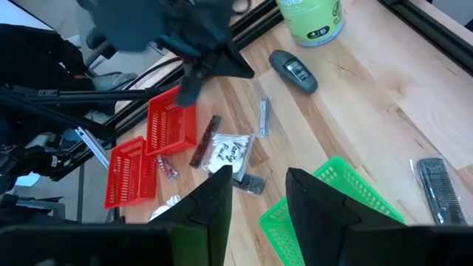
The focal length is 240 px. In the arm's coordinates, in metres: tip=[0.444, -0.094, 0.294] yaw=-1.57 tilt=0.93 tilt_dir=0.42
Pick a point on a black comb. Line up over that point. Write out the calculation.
Black comb: pixel (446, 207)
Where the gripper would land: (343, 228)
Gap right in the image ≈ 0.126 m
Gap up in the image ≈ 0.020 m
Image right, in the arm's axes = (cos(yaw), sin(yaw)) = (cos(-1.57), sin(-1.57)) = (0.001, -1.000)
Image up, in the arm's axes = (-sin(yaw), cos(yaw)) = (1.000, 0.001)
Move = gap right × image right + gap up × image up = 0.126 × (0.001, -1.000) + 0.020 × (1.000, 0.001) = (0.020, -0.126) m
New position = tip + move = (0.444, -0.094) + (0.020, -0.126) = (0.464, -0.220) m
Length of the move = √(0.020² + (-0.126)²) = 0.128 m
Lined up already (within 0.02 m)? 0.128 ≥ 0.02, so no
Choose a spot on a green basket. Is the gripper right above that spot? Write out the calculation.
Green basket: pixel (335, 173)
Where the gripper would land: (343, 228)
Gap right in the image ≈ 0.006 m, after correcting for the viewing angle (in raw pixels, the point is left of the landing spot)
Gap up in the image ≈ 0.076 m
Image right, in the arm's axes = (cos(yaw), sin(yaw)) = (cos(-1.57), sin(-1.57)) = (0.001, -1.000)
Image up, in the arm's axes = (-sin(yaw), cos(yaw)) = (1.000, 0.001)
Move = gap right × image right + gap up × image up = 0.006 × (0.001, -1.000) + 0.076 × (1.000, 0.001) = (0.076, -0.006) m
New position = tip + move = (0.444, -0.094) + (0.076, -0.006) = (0.520, -0.100) m
Length of the move = √(0.076² + (-0.006)²) = 0.076 m
Lined up (within 0.02 m)? 0.076 ≥ 0.02, so no
